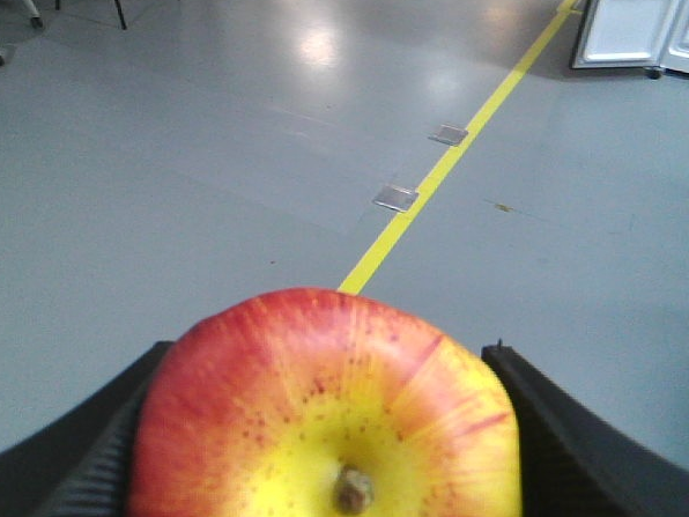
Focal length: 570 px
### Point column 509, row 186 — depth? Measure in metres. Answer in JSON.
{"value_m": 1.92}

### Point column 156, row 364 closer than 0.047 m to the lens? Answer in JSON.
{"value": false}

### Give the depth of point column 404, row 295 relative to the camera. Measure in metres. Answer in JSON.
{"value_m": 1.56}

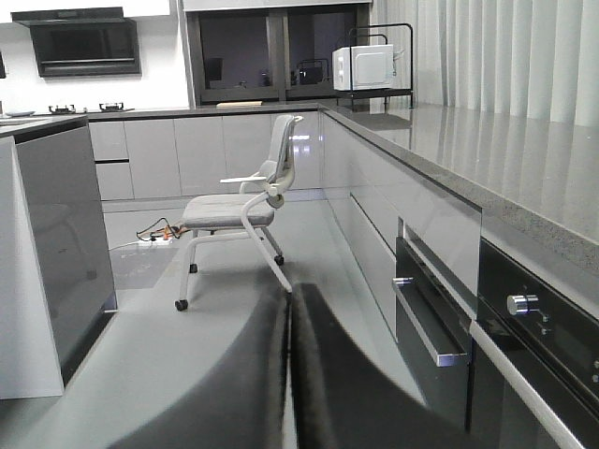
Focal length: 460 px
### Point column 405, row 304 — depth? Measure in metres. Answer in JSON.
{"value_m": 1.35}

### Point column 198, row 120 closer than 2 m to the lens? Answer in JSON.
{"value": false}

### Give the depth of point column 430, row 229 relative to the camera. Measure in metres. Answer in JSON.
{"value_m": 1.15}

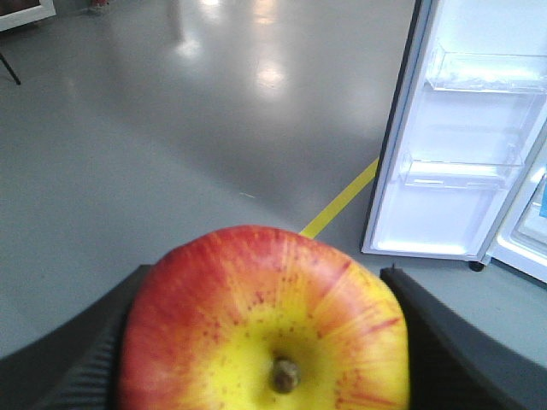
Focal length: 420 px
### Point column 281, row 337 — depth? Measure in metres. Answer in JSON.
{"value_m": 0.09}

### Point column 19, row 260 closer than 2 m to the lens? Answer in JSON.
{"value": true}

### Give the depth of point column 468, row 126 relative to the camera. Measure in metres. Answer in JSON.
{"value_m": 1.06}

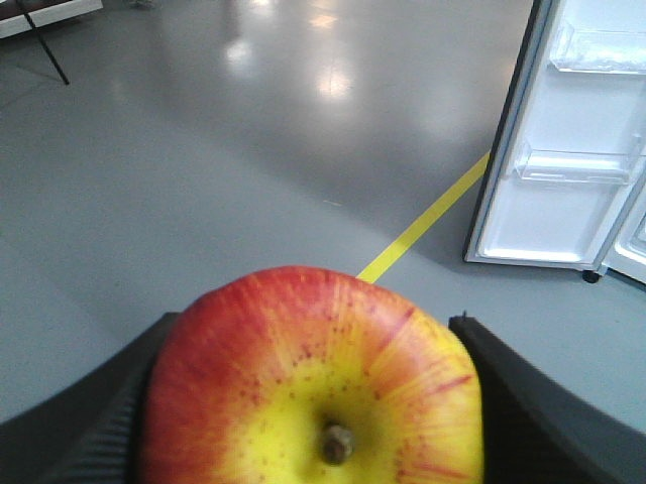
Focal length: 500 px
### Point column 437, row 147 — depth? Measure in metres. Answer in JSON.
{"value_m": 2.10}

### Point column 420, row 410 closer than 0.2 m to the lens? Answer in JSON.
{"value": true}

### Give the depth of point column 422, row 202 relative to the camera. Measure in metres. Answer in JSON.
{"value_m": 1.82}

